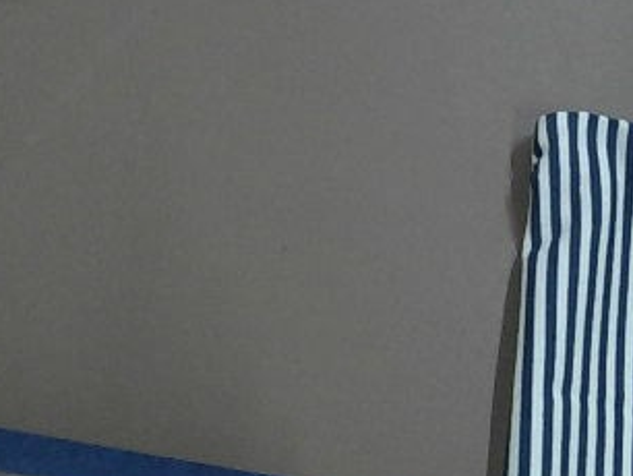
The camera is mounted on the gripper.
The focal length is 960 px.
Camera distance of the surface at (532, 34)? ~309 millimeters.
quick check: the surface at (52, 305) or the surface at (222, 21) closer to cam? The surface at (52, 305).
How far into the scene is the surface at (172, 265), counting from the camera? ~258 millimeters.
Checking: how far is the surface at (290, 166) from my camera right now? ~275 millimeters.
What depth does the camera see the surface at (197, 96) at? ~278 millimeters.
distance from camera to the surface at (507, 340)? ~267 millimeters.
